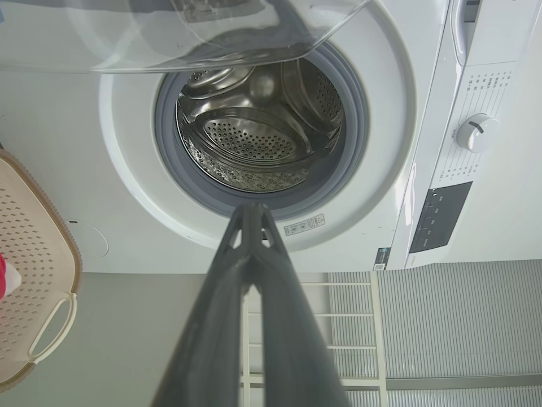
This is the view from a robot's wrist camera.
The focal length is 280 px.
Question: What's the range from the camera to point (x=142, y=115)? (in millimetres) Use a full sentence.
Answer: From the viewpoint of this photo, point (x=142, y=115) is 433 millimetres away.

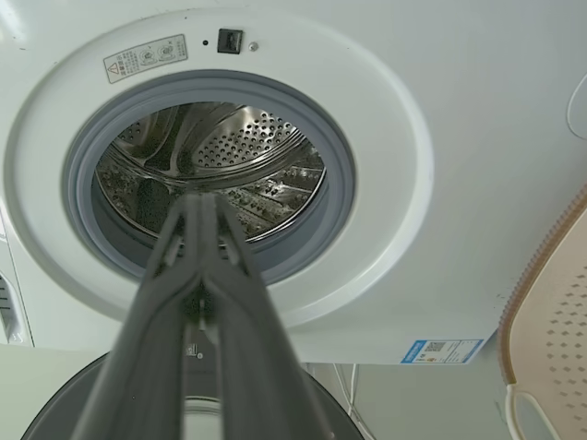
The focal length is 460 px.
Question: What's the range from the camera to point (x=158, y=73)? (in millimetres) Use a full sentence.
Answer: From the viewpoint of this photo, point (x=158, y=73) is 411 millimetres away.

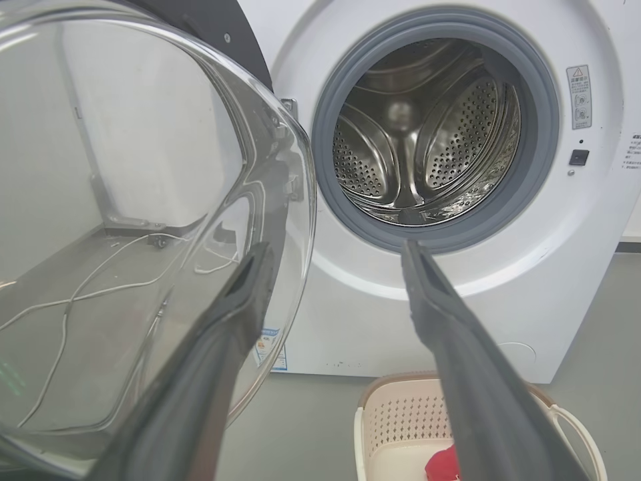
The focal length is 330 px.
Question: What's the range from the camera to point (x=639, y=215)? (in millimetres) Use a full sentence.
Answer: From the viewpoint of this photo, point (x=639, y=215) is 1009 millimetres away.

